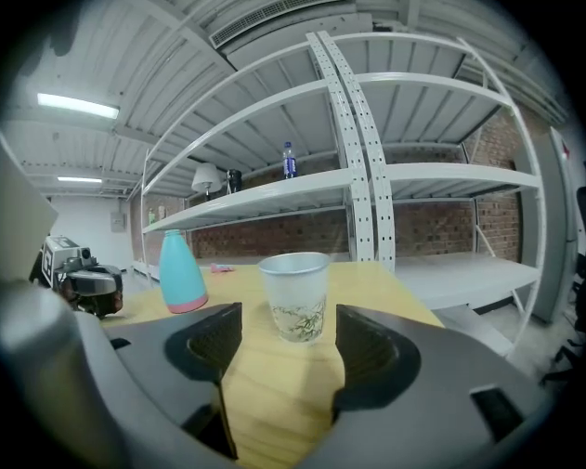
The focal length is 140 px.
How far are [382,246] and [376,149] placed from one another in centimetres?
29.5

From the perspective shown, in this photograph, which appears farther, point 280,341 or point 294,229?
point 294,229

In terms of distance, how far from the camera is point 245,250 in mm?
1334

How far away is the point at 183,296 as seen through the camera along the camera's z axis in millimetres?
184

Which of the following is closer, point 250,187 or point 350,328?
point 350,328

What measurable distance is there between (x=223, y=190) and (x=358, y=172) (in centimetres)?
140.2

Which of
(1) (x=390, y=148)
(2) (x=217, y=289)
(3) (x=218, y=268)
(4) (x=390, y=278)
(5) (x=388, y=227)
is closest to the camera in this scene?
(4) (x=390, y=278)

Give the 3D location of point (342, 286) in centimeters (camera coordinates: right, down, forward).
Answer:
(9.9, 10.4, 26.5)

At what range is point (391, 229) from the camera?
360 millimetres

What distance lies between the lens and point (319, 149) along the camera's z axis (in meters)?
0.93

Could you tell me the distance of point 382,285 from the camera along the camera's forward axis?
9.37 inches

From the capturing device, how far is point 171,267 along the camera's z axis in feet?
0.59

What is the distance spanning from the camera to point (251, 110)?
19.35 inches

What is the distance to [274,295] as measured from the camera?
0.12 meters

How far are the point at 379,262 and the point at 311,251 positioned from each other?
2.444ft

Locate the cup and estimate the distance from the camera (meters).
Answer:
(294, 294), 0.112 meters

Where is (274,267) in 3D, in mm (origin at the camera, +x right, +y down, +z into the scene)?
(-22, 39, 165)

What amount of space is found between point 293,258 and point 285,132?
32.85 inches
